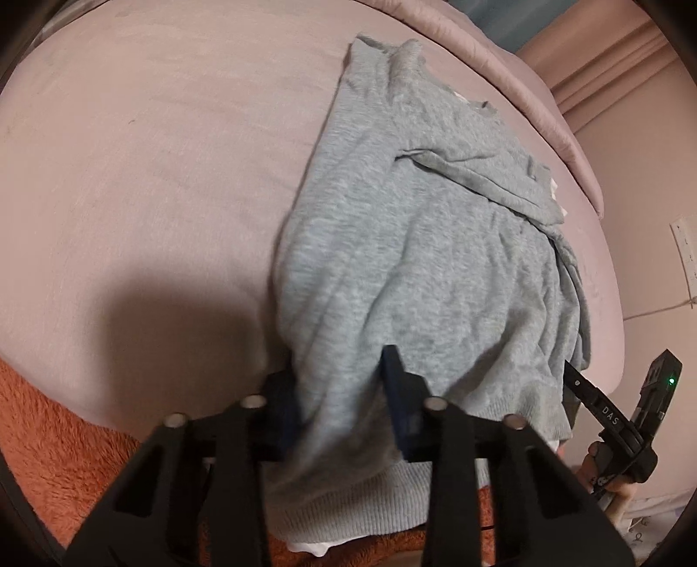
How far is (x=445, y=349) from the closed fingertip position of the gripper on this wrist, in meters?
0.053

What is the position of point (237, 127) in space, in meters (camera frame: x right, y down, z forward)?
(-0.062, -0.089, 0.122)

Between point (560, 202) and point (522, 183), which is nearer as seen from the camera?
point (522, 183)

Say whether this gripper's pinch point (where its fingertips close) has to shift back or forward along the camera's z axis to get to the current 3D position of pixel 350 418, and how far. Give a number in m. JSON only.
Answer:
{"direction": "back", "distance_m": 0.036}

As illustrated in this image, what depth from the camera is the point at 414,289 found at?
134 millimetres

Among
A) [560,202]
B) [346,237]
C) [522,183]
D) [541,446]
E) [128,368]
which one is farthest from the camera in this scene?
[560,202]

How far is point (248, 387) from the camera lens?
0.309 ft

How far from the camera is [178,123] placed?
0.107 metres

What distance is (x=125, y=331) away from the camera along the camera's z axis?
0.076 metres

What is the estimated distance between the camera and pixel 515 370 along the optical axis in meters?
0.140

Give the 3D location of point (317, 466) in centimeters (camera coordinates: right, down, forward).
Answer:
(-1.2, 7.2, 8.9)

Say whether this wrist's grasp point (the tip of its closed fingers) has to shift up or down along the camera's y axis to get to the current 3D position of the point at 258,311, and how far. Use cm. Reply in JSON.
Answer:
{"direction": "up", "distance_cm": 2.4}

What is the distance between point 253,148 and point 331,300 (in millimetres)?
90

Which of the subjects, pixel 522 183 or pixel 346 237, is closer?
pixel 346 237

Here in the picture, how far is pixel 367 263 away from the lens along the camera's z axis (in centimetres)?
12.5

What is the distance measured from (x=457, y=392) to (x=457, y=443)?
3.19 inches

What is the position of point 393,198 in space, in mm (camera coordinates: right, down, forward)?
(26, -50, 149)

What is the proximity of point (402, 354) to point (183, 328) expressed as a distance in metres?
0.098

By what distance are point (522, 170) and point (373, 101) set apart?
20.6 cm

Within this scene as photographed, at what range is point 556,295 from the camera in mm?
230

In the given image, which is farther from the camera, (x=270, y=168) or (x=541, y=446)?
(x=270, y=168)

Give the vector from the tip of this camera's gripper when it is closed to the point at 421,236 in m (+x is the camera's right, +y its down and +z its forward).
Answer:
(0.042, -0.063, 0.019)

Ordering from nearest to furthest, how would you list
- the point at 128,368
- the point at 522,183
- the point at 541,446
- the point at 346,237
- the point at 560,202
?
the point at 541,446, the point at 128,368, the point at 346,237, the point at 522,183, the point at 560,202

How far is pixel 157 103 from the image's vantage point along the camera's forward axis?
0.103m

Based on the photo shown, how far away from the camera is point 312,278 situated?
10.9 cm

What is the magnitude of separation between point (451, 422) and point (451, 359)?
0.244 feet

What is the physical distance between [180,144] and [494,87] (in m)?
0.728
